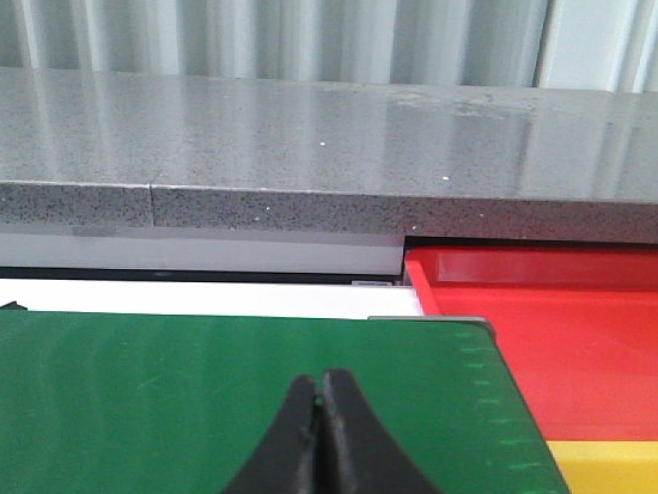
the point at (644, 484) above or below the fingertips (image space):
below
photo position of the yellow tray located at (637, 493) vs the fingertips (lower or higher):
lower
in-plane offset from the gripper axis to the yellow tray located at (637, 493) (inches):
right: 6.6, then down: 6.2
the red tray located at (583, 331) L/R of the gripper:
right
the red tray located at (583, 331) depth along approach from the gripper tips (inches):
13.1
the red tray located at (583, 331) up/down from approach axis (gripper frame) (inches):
down: 6.1
